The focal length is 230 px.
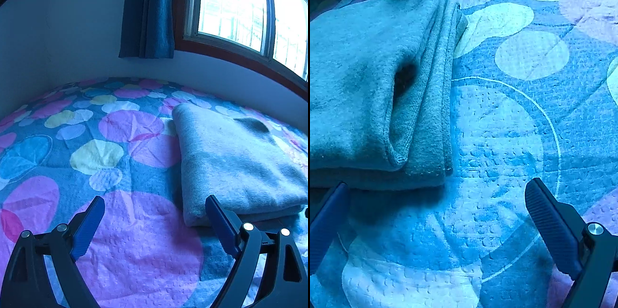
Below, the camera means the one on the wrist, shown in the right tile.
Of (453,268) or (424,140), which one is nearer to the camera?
(453,268)

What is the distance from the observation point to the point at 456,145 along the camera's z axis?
16.0cm

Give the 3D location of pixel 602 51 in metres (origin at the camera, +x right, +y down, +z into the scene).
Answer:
(0.142, -0.094, 0.186)

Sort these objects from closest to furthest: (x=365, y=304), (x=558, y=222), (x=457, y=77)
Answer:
(x=558, y=222), (x=365, y=304), (x=457, y=77)

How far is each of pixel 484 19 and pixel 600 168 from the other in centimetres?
21.8

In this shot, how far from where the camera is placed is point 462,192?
140 mm

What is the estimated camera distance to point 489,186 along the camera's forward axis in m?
0.139

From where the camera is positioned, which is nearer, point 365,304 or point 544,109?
point 365,304

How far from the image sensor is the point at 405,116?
137mm

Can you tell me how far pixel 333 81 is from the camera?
0.526 ft

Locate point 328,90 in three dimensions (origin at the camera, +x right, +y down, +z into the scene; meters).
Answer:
(-0.107, -0.048, 0.156)

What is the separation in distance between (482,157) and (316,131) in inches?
4.46

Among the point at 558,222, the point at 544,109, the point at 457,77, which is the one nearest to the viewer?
the point at 558,222

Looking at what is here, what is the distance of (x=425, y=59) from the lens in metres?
0.163

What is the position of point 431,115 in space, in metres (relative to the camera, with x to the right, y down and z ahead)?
(-0.020, -0.024, 0.141)

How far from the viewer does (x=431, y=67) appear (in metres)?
0.165

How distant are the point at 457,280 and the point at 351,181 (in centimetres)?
9.1

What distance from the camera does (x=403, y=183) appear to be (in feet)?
0.445

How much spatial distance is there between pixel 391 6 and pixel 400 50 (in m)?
0.140

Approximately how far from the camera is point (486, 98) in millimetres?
178

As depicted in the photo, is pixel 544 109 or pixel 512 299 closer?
pixel 512 299

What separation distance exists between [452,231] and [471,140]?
0.064 metres
